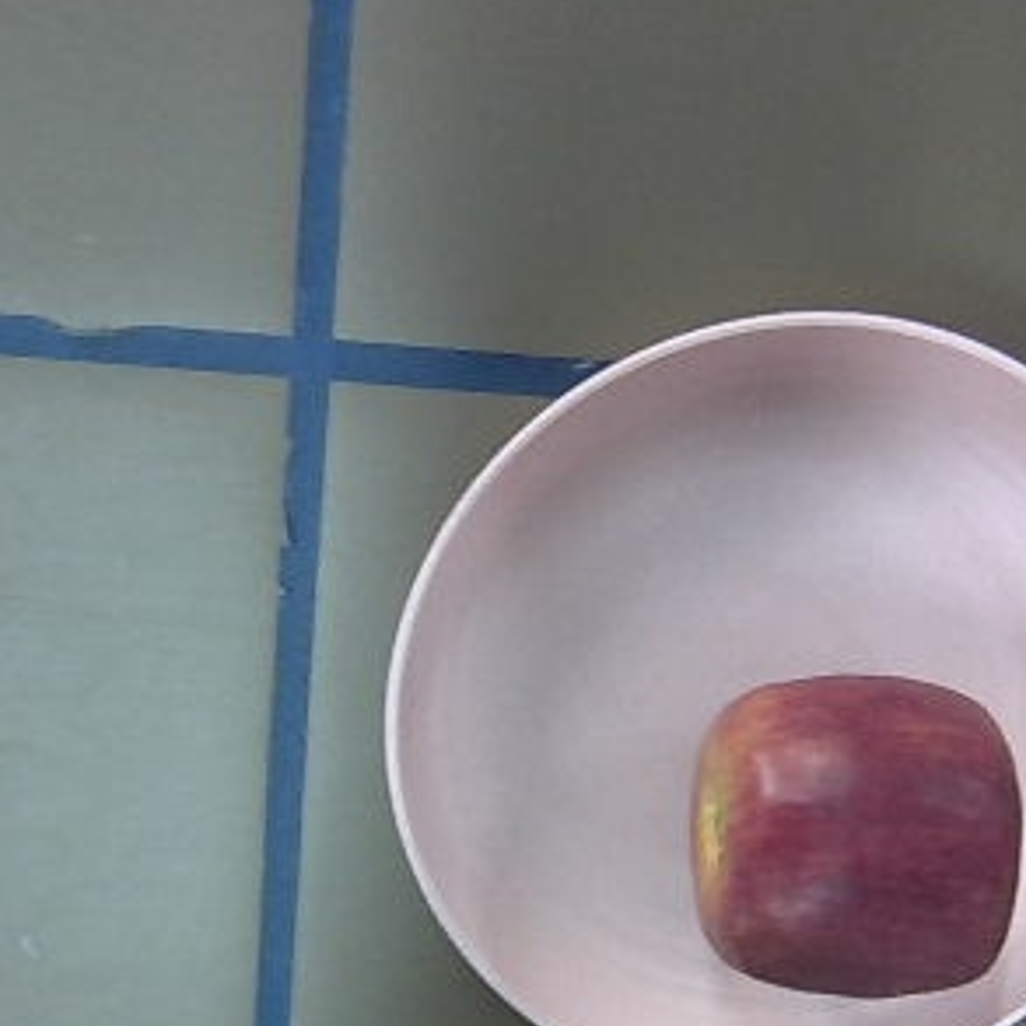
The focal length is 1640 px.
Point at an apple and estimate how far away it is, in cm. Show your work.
Position in the image: (852, 796)
Endpoints: (695, 836), (1020, 836)
Size in pixels = 1020 - 695 = 325 px
Real size: about 7.2 cm
Depth = focal length * real size / size in pixels = 1640 * 7.2 / 325 = 36.3 cm
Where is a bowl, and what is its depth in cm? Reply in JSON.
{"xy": [782, 498], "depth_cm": 40.0}
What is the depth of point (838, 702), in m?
0.367
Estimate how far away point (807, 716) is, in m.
0.365
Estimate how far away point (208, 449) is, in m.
0.400
